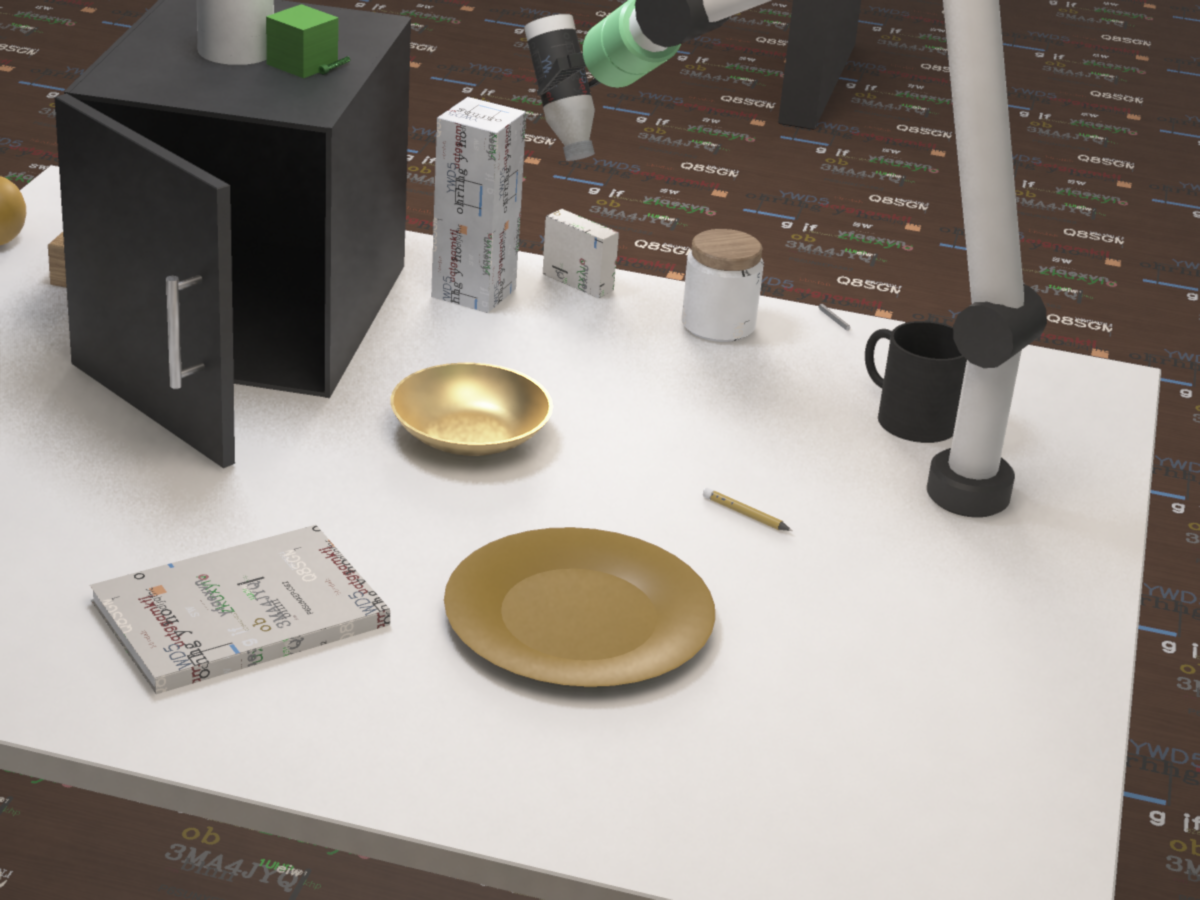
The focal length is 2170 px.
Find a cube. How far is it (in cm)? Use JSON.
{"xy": [301, 40], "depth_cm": 211.6}
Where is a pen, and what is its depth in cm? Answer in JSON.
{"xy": [745, 509], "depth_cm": 205.2}
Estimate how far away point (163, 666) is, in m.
1.77
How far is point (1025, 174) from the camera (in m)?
4.63
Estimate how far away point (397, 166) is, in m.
2.34
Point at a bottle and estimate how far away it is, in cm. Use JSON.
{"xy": [568, 94], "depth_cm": 220.5}
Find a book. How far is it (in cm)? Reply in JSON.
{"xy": [237, 607], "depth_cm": 184.7}
